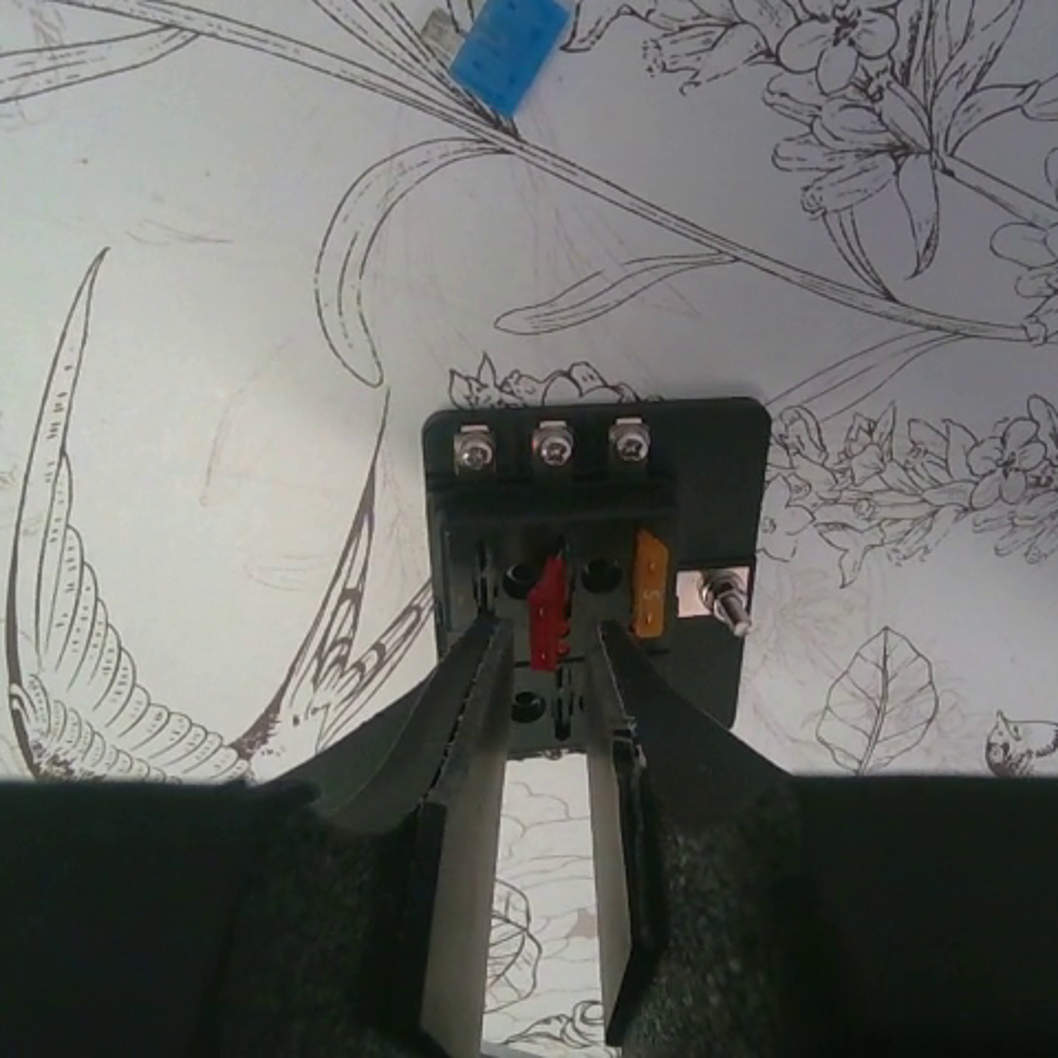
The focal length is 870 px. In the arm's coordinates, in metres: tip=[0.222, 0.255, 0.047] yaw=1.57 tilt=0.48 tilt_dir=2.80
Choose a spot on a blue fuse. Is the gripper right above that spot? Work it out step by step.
Blue fuse: at (512, 38)
Spot straight below the gripper: (515, 591)
Offset right in the picture ≈ 0.004 m
Offset up in the picture ≈ 0.093 m
Picture right, in the arm's axes = (cos(yaw), sin(yaw)) = (cos(1.57), sin(1.57)) = (0.001, 1.000)
Picture up, in the arm's axes = (-sin(yaw), cos(yaw)) = (-1.000, 0.001)
Move = offset right · picture right + offset up · picture up = 0.004 · (0.001, 1.000) + 0.093 · (-1.000, 0.001) = (-0.093, 0.004) m
New position = tip + move = (0.222, 0.255) + (-0.093, 0.004) = (0.129, 0.259) m
Length of the move = √((-0.093)² + 0.004²) = 0.093 m
Lined up (within 0.02 m)? 0.093 ≥ 0.02, so no
